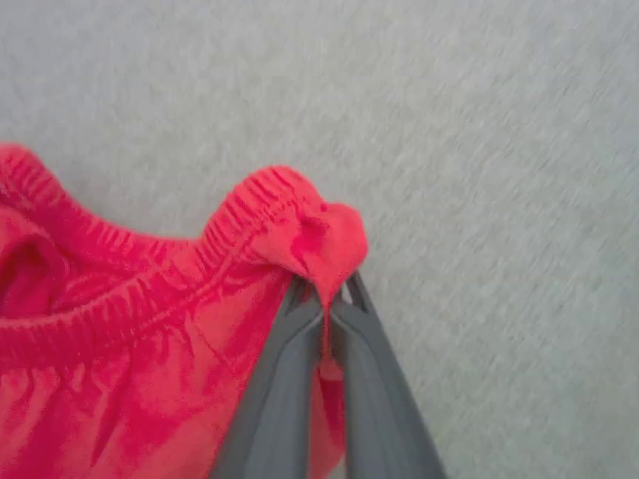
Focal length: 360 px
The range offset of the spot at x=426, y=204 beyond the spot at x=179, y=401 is one inch.
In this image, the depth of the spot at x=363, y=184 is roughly six inches.
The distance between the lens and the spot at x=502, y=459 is five inches.
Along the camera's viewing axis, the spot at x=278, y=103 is seven inches out.
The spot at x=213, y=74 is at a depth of seven inches.
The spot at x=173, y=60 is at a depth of seven inches.
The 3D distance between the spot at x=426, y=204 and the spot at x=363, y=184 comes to one inch.
